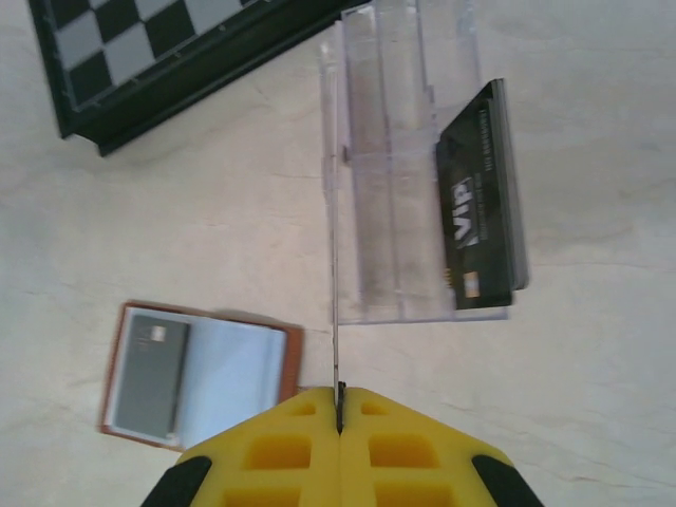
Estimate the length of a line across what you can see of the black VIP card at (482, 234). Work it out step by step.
True size ~ 9.1 cm
Endpoints: (467, 103), (491, 307)
Size in pixels = sqrt((491 - 467)**2 + (307 - 103)**2) = 205 px
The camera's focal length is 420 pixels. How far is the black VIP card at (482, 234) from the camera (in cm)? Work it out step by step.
Distance = focal length * true size / size in pixels = 420 * 9.1 / 205 = 18.6 cm
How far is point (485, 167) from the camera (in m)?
0.17
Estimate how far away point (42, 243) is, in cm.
37.7
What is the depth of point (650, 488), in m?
0.23
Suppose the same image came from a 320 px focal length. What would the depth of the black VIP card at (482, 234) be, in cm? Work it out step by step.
Distance = focal length * true size / size in pixels = 320 * 9.1 / 205 = 14.2 cm
